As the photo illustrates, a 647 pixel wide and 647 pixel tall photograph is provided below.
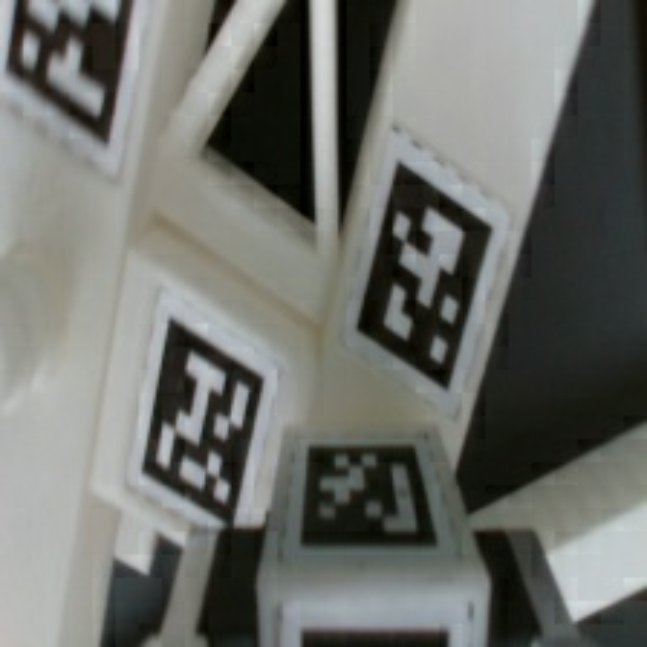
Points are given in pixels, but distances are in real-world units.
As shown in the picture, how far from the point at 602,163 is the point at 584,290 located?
1.11 inches

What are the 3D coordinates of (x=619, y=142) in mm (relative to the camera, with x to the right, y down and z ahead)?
(112, -38, 176)

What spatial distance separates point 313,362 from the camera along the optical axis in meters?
0.101

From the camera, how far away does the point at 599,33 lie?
0.559 ft

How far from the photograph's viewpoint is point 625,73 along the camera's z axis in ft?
0.567

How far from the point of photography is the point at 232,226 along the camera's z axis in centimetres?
10.5

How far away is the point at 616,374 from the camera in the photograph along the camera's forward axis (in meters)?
0.184

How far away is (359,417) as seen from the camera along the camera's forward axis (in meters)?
0.102

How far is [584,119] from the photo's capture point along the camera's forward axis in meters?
0.176

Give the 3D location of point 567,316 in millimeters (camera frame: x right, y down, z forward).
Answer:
(95, 0, 182)

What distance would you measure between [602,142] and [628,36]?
2.3cm

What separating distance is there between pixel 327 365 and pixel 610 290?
0.139m

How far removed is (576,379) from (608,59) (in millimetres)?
70

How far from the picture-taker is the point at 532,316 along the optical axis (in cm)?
18.2

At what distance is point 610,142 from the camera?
6.94 inches

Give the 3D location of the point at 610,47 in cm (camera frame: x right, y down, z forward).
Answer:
(10.6, -5.7, 17.2)

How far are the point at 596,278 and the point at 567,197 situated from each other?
0.022 m
